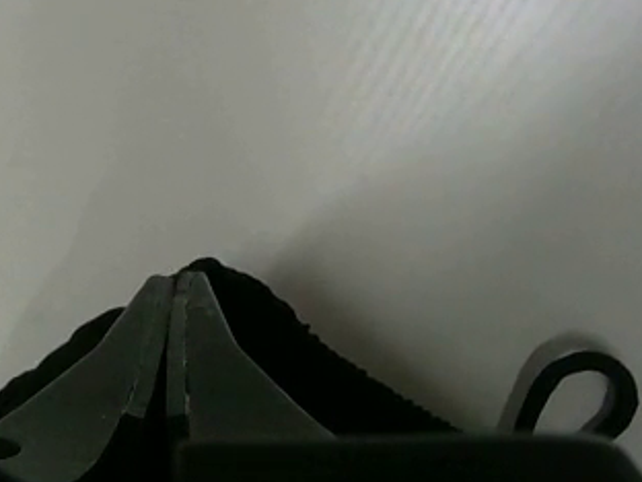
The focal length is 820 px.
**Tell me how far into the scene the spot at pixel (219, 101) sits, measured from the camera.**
237 mm.

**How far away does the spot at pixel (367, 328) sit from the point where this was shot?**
239 mm.

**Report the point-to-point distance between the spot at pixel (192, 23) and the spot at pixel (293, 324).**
93 mm.

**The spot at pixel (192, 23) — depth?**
233 mm.

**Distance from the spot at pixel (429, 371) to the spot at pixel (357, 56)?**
90 mm.

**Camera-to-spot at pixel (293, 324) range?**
240 mm.

